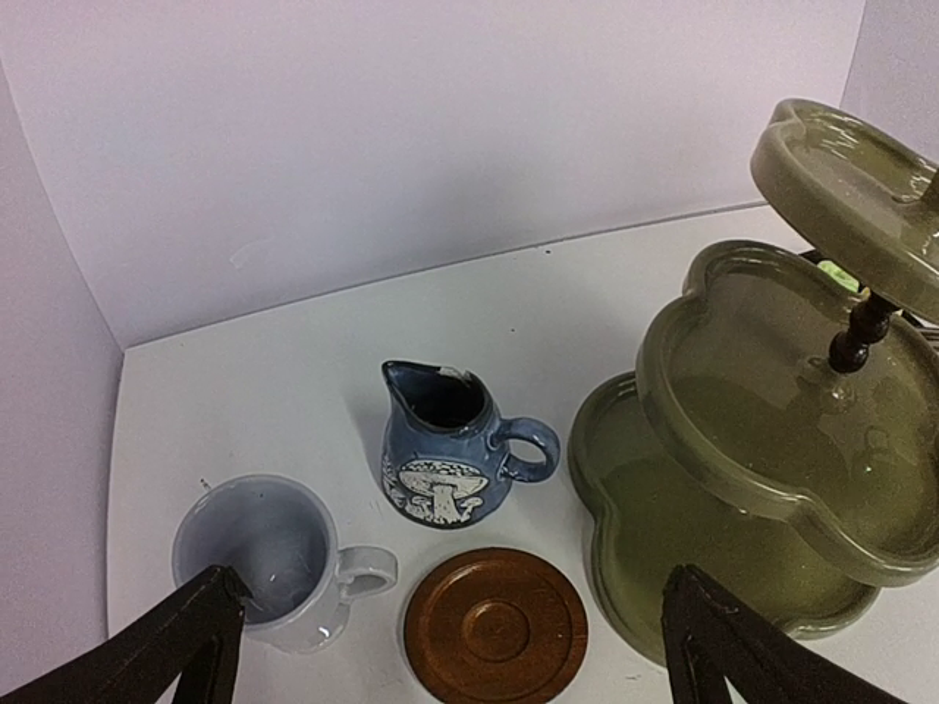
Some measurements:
The width of the blue-and-white pot located at (x=440, y=462) is 11.3 centimetres.
The image puts the white mug located at (x=264, y=558) at a depth of 26.5 centimetres.
Measured from the camera, the blue-and-white pot located at (x=440, y=462) is 29.1 centimetres away.
As the crow flies, the blue-and-white pot located at (x=440, y=462) to the brown coaster located at (x=495, y=627) is 10.8 centimetres.
